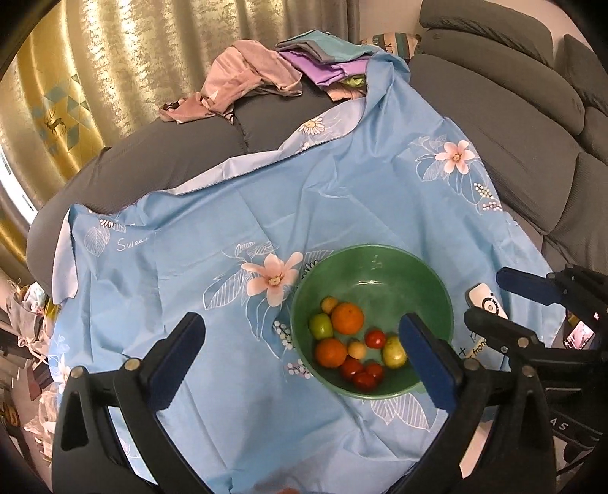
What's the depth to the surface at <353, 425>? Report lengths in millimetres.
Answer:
218 millimetres from the camera.
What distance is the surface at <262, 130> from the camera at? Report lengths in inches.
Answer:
The depth is 20.9 inches.
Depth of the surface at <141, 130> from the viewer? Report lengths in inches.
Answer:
18.2 inches or so.
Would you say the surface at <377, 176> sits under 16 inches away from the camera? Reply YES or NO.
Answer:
NO
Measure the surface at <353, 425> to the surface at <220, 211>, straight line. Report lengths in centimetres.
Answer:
~47.7 centimetres
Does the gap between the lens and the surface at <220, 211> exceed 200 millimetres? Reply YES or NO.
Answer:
YES
